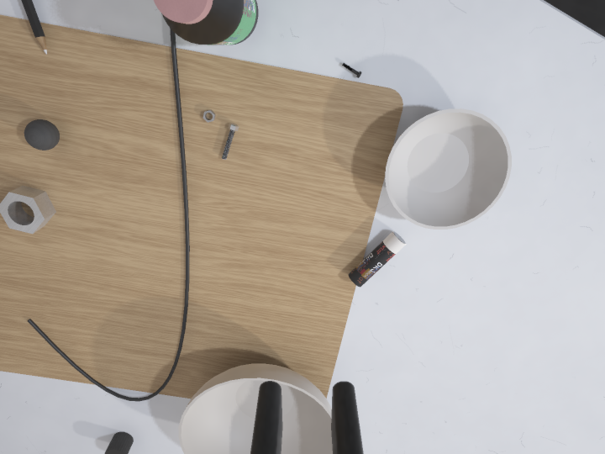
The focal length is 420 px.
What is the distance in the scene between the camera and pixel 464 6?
13.48 inches

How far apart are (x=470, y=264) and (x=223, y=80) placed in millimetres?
305

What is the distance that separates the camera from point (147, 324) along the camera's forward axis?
474 mm

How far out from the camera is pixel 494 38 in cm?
35.1

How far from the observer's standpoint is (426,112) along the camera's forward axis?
14.81 inches

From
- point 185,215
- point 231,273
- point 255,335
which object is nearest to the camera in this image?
point 185,215

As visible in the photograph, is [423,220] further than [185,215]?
No

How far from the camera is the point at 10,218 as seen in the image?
402 millimetres

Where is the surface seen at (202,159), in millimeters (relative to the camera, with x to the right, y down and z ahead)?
(-95, -64, 396)

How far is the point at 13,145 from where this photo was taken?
0.395 metres

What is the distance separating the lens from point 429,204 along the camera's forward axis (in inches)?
15.66

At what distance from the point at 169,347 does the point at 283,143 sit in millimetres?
275

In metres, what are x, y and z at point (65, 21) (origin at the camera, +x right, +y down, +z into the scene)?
(-0.199, -0.173, 0.353)

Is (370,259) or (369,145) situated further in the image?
(370,259)

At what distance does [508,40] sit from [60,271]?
488 millimetres

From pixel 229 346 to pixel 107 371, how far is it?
0.506ft

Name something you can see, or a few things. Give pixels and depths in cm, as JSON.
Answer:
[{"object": "ball", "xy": [41, 134], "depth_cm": 36.5}, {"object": "bolt", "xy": [229, 139], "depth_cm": 38.3}, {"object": "battery", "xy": [376, 259], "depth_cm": 41.5}, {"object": "bowl", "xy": [448, 169], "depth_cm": 39.1}, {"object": "nut", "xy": [213, 113], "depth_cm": 37.4}, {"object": "bottle", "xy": [210, 19], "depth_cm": 24.5}]

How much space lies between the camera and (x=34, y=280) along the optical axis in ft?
1.487
